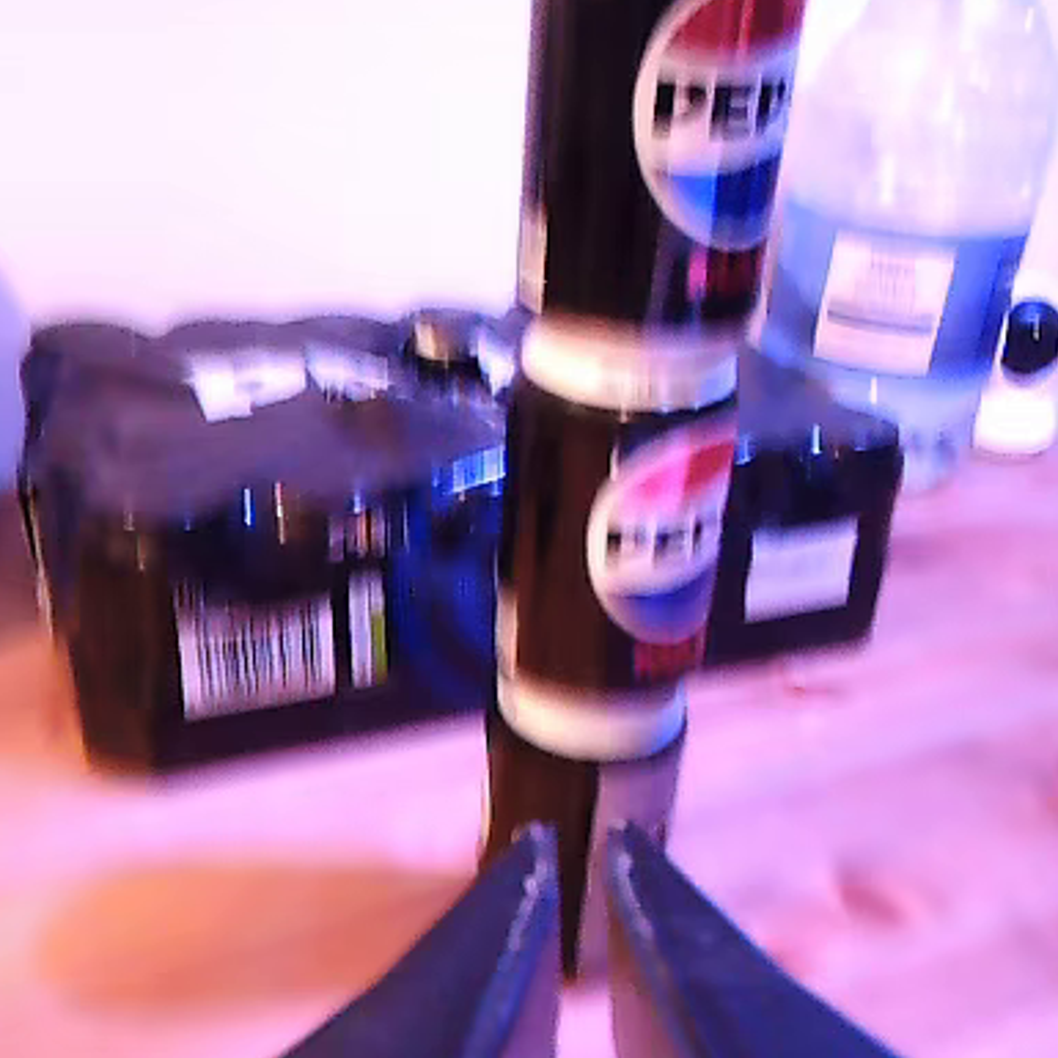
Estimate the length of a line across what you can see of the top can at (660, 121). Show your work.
Physical span ≈ 6.1 cm
Endpoints: (529, 114), (784, 128)
Span in pixels = √((784 - 529)² + (128 - 114)²) = 255 px
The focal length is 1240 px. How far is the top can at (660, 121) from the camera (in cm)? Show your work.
Depth = focal length · physical span / span in pixels = 1240 · 6.1 / 255 = 29.7 cm
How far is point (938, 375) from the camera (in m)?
0.781
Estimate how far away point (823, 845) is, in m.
0.505
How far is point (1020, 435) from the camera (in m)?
0.895
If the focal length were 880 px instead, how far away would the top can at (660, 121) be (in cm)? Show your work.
Depth = focal length · physical span / span in pixels = 880 · 6.1 / 255 = 21.1 cm
